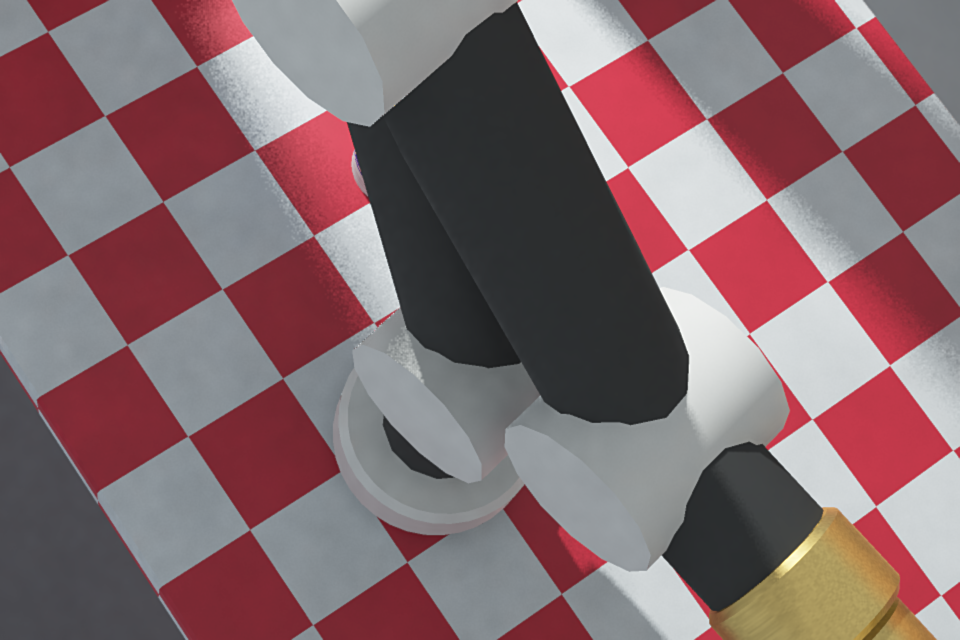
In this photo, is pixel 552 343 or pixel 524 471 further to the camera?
pixel 524 471

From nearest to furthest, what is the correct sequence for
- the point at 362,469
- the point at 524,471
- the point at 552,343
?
the point at 552,343 → the point at 524,471 → the point at 362,469

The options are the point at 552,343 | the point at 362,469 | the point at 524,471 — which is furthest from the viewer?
the point at 362,469

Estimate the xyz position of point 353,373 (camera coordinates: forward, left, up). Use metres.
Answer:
(0.886, 0.061, -0.026)

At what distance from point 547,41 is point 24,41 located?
0.911 feet

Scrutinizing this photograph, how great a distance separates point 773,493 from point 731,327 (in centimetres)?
6.5

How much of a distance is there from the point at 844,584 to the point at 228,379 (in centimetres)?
35.0

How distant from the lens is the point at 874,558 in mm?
701

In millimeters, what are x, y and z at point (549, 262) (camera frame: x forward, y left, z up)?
(634, -24, 20)

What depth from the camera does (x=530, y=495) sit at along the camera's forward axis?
0.92 meters

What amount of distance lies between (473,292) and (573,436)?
6.7 cm

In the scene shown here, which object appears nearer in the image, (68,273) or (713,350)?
(713,350)

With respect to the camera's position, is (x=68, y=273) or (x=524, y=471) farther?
(x=68, y=273)

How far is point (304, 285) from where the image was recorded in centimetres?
93.0

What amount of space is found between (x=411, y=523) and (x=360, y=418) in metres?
0.06

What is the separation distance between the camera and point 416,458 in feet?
2.80

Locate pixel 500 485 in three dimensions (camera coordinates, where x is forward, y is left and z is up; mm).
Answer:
(879, -10, -80)

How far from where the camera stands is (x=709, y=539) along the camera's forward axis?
0.69 metres

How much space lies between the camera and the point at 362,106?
0.58m

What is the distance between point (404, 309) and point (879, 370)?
345mm

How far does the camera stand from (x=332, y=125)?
96.0 centimetres

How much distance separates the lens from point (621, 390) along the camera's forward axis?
0.67m

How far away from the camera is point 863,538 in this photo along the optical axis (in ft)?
2.32
